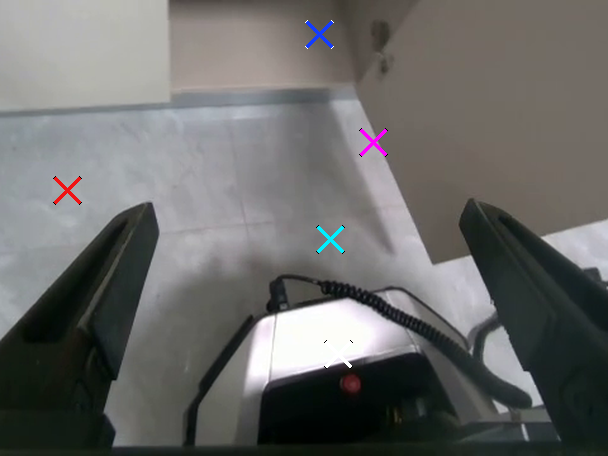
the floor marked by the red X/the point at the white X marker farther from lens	floor marked by the red X
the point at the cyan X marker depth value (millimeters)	870
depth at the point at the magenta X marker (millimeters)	965
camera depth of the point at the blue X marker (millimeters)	823
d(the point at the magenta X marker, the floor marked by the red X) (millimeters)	650
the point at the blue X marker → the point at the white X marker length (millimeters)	610
